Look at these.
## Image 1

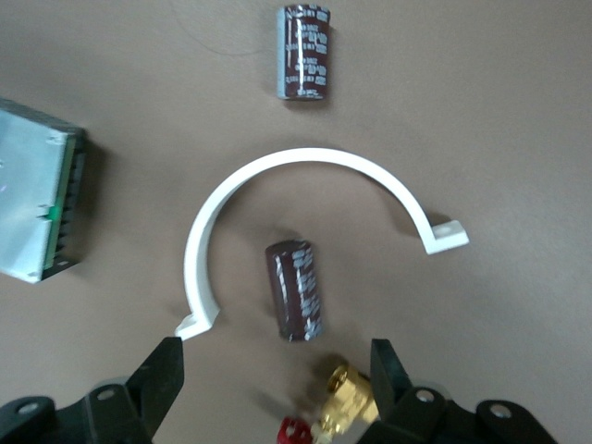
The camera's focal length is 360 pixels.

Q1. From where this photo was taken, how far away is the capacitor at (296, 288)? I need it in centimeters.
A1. 22.6 centimeters

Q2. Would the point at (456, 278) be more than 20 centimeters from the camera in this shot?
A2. Yes

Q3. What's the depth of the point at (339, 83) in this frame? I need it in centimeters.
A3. 22.0 centimeters

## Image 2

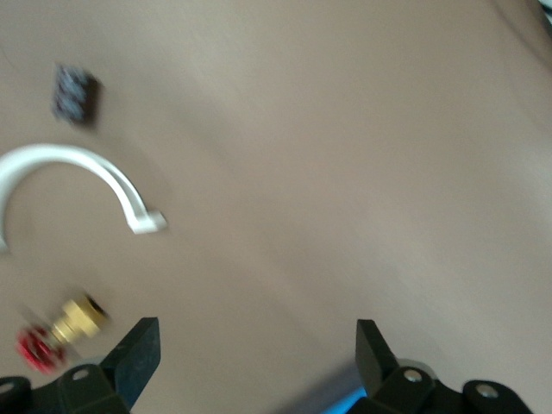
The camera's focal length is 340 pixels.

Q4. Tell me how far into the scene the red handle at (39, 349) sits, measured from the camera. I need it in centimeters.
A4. 34.0 centimeters

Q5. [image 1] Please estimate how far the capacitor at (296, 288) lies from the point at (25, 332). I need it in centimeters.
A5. 22.0 centimeters

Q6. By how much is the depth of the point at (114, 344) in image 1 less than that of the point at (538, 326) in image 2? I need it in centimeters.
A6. 10.2 centimeters

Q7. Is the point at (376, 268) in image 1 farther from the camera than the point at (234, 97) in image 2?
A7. No

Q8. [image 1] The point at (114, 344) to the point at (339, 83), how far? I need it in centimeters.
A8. 24.9 centimeters

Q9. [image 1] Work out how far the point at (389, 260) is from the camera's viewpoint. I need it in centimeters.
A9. 24.3 centimeters

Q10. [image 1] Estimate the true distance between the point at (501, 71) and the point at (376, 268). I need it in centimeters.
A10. 14.3 centimeters

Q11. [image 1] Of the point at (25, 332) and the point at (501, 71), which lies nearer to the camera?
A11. The point at (501, 71)

